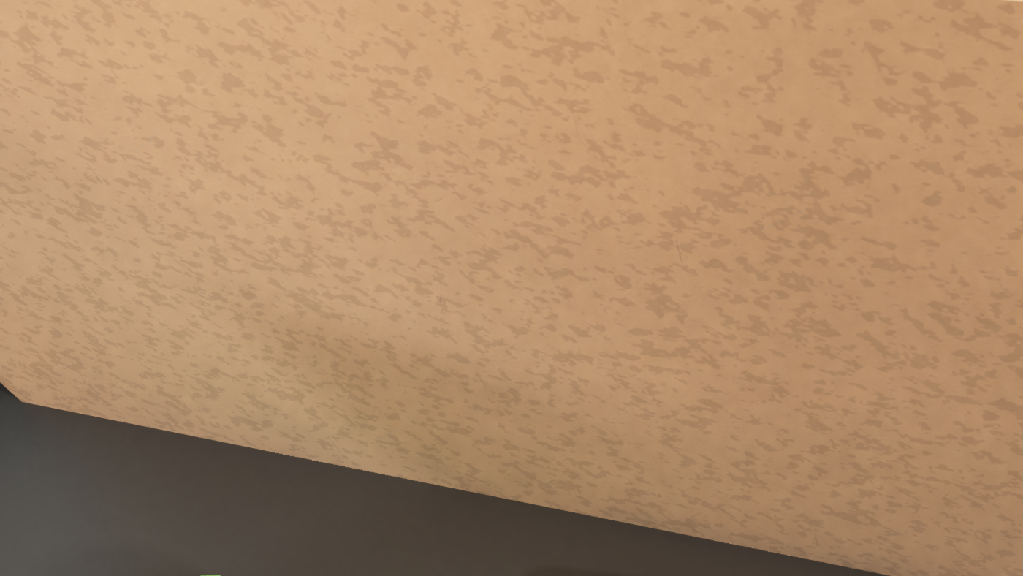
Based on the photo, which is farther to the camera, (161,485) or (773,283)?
(161,485)

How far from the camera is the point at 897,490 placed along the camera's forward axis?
0.410 meters

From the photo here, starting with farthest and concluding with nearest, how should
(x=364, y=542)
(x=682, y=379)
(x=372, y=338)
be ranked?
(x=364, y=542) > (x=372, y=338) > (x=682, y=379)

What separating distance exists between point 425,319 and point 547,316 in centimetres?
3.3

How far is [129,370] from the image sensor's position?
506mm

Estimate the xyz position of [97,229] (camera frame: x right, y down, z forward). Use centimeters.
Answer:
(-9.0, -1.3, 42.9)

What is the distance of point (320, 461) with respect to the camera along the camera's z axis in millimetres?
521

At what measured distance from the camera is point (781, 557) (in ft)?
1.528

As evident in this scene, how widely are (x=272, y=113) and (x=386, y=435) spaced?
0.149 m

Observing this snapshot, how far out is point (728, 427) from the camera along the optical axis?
40.9cm

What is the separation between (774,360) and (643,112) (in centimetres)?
8.2

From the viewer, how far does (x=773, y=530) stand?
454mm

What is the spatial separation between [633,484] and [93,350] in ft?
0.473

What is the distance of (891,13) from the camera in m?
0.266

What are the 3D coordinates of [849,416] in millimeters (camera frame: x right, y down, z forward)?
(66, 25, 385)

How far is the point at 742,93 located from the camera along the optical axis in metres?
0.295

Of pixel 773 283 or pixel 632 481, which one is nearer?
pixel 773 283

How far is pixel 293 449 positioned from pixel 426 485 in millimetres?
39

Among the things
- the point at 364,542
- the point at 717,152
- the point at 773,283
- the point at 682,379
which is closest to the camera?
the point at 717,152

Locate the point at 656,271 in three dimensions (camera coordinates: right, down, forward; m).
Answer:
(0.026, -0.003, 0.357)

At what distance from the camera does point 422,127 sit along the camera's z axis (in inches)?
13.32

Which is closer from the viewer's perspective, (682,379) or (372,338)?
(682,379)

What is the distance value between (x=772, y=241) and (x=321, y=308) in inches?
4.97
